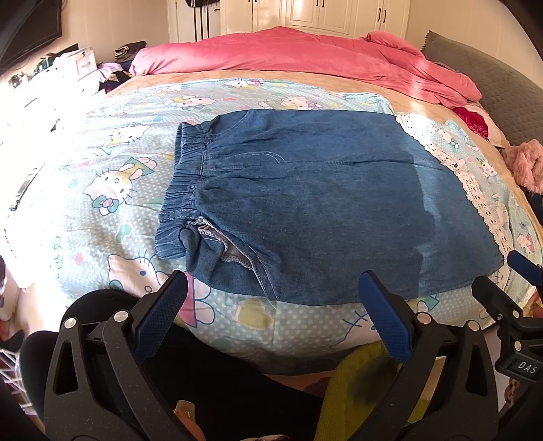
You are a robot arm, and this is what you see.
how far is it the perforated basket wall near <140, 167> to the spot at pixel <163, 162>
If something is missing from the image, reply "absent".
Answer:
absent
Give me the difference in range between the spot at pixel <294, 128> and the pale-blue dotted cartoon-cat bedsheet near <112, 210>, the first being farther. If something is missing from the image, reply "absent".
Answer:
About 10.4 cm.
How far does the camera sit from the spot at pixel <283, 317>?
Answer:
15.9 cm or so.
